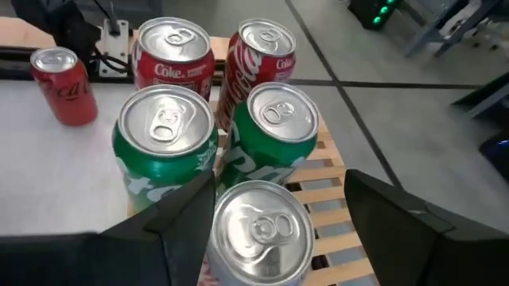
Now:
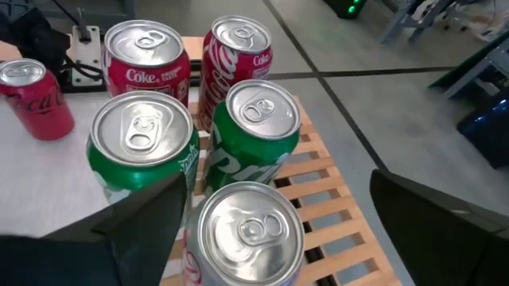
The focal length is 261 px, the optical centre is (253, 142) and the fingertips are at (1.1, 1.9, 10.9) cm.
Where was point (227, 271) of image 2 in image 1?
[236, 265]
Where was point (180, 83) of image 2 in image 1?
[204, 80]
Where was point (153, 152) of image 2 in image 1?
[175, 144]
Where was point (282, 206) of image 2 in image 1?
[294, 208]
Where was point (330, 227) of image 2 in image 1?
[338, 236]
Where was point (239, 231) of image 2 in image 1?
[251, 228]
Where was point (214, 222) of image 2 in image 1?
[227, 217]
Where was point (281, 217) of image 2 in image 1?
[292, 218]
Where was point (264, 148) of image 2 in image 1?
[281, 150]
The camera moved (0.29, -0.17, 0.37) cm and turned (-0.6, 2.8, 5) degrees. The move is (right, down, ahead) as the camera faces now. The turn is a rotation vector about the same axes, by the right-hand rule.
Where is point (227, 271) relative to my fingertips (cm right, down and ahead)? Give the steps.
Match in image 1: (236, 265)
Lens distortion: small
Without the rotation = (236, 265) rotated by (0.6, -2.8, -5) degrees = (234, 264)
Parallax in x = 234 - 227 = 7 px, too small to triangulate
Depth: about 11.7 cm
Right of the camera = (x - centre x) * depth / focal length = (227 - 253) * 11.7 / 261 = -1.2 cm
Down from the camera = (y - centre y) * depth / focal length = (271 - 142) * 11.7 / 261 = 5.8 cm
From the fingertips = (right, down, depth) - fingertips = (-1.2, 5.8, 11.7) - (1.1, 1.9, 10.9) = (-2.3, 3.9, 0.8) cm
Between the fingers? no
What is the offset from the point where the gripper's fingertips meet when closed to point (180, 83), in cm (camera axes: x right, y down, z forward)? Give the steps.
Match in image 1: (204, 80)
Lens distortion: small
Without the rotation = (204, 80) rotated by (0.6, -2.8, -5) degrees = (185, 82)
Parallax in x = 185 - 180 = 5 px, too small to triangulate
Depth: about 19.6 cm
Right of the camera = (x - centre x) * depth / focal length = (180 - 253) * 19.6 / 261 = -5.5 cm
Down from the camera = (y - centre y) * depth / focal length = (83 - 142) * 19.6 / 261 = -4.4 cm
From the fingertips = (right, down, depth) - fingertips = (-5.5, -4.4, 19.6) - (1.1, 1.9, 10.9) = (-6.6, -6.3, 8.7) cm
Between the fingers? no
